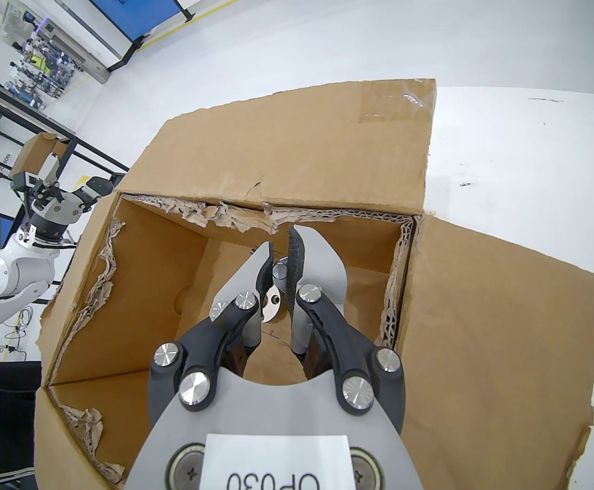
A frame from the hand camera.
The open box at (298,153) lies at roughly 160 millimeters from the camera.
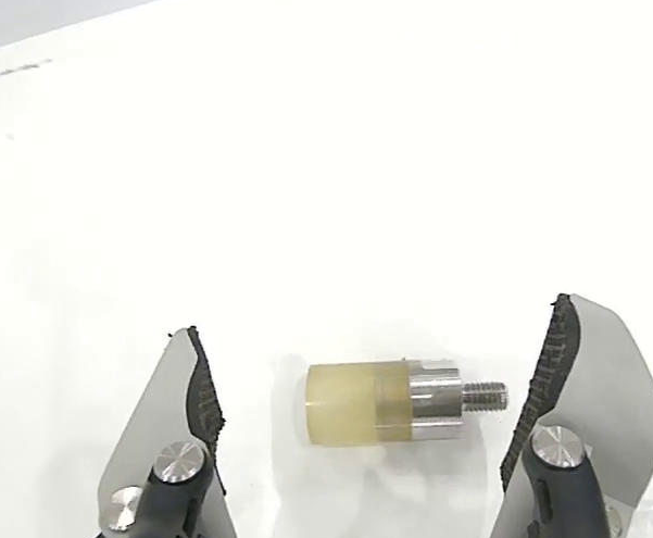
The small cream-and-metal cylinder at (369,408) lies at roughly 149 millimeters from the camera.
